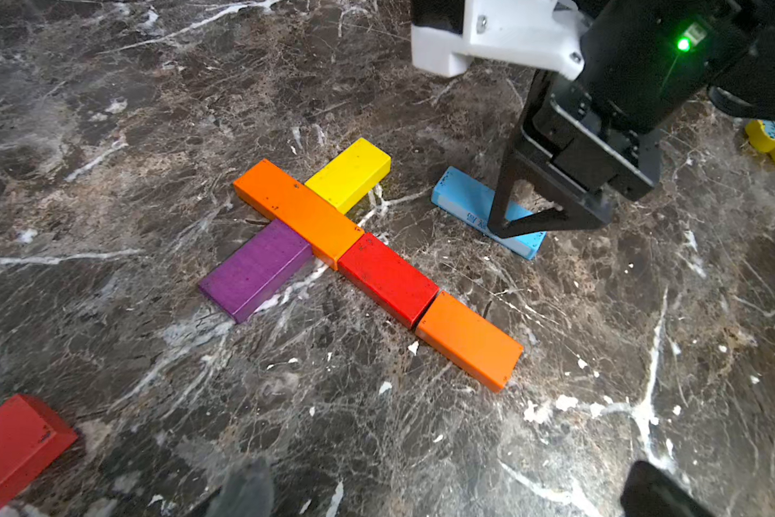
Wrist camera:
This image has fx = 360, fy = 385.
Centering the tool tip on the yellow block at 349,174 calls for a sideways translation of 6.5 cm left.
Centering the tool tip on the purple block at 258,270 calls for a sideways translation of 10.8 cm left.
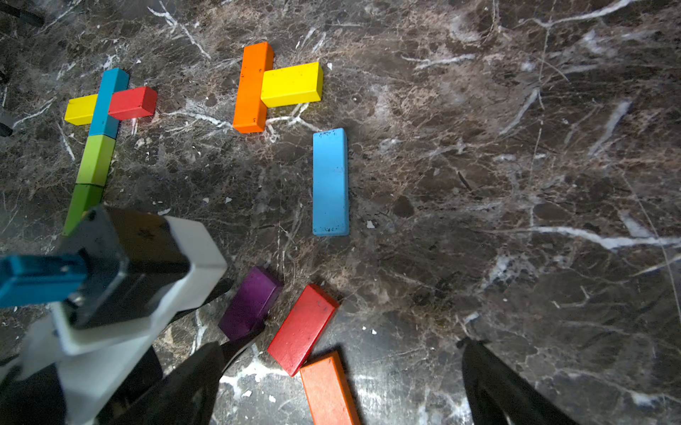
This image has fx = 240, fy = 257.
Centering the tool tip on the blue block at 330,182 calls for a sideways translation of 0.8 cm left.
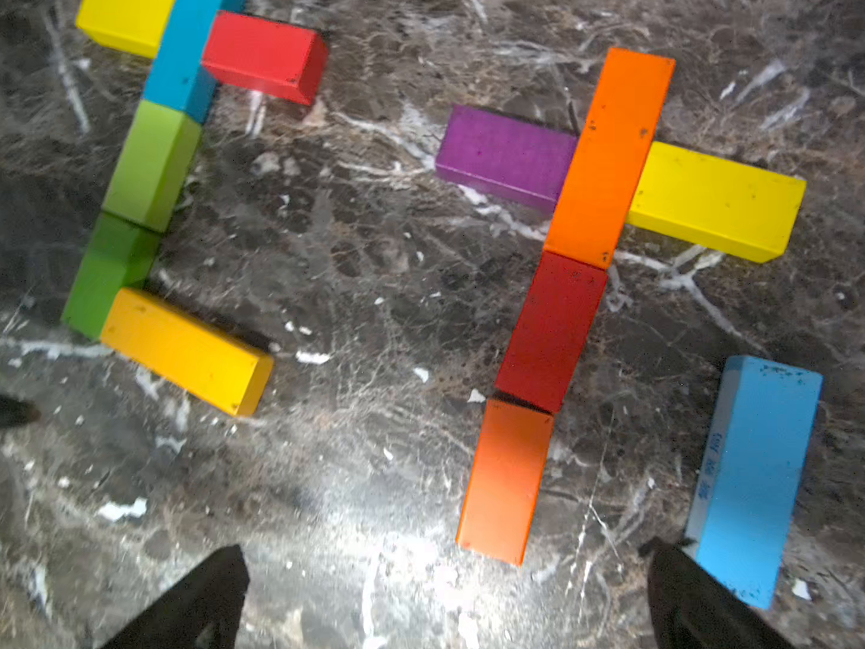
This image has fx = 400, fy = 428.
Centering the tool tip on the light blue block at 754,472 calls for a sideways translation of 12.2 cm right.
